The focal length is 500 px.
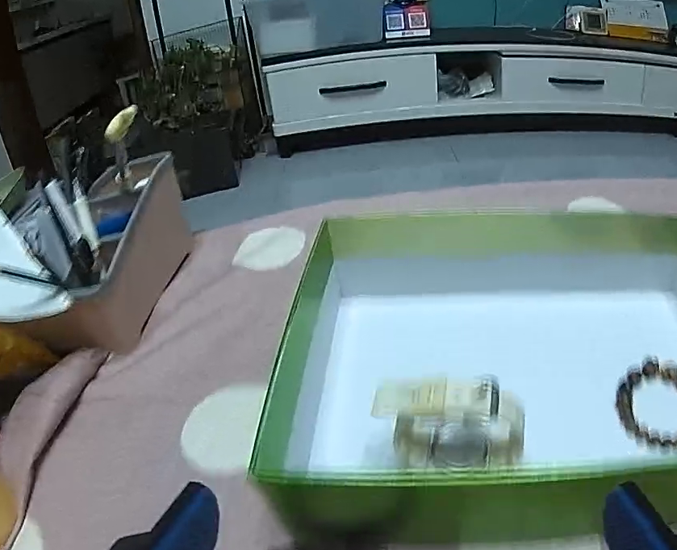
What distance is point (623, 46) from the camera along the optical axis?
1566 mm

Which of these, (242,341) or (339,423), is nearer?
(339,423)

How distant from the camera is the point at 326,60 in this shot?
5.304ft

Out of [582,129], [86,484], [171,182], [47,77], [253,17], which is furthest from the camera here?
[47,77]

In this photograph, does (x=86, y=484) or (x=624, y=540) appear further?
(x=86, y=484)

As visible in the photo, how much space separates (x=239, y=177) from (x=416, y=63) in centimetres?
74.2

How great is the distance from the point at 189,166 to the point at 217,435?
1508mm

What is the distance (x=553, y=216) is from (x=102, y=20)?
12.642ft

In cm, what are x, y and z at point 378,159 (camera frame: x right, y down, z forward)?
(13.4, -41.2, 172.3)

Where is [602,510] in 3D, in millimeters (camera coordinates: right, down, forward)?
(115, 102, 178)

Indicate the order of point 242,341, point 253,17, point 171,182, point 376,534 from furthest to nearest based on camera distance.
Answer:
point 253,17 > point 171,182 > point 242,341 > point 376,534

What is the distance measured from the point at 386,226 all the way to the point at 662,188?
0.36m

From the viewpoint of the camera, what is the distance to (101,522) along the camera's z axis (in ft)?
0.83

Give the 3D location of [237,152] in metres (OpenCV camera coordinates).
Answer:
(-0.377, -0.458, 1.777)

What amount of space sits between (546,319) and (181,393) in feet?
0.87

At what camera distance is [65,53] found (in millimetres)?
2653

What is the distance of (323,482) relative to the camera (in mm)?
181

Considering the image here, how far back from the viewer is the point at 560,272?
340mm

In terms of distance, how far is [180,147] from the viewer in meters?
1.62

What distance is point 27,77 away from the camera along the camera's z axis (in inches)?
84.72

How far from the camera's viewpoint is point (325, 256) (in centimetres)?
34.0

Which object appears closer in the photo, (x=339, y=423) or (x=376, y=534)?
(x=376, y=534)

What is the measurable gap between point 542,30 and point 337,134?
37.18 inches
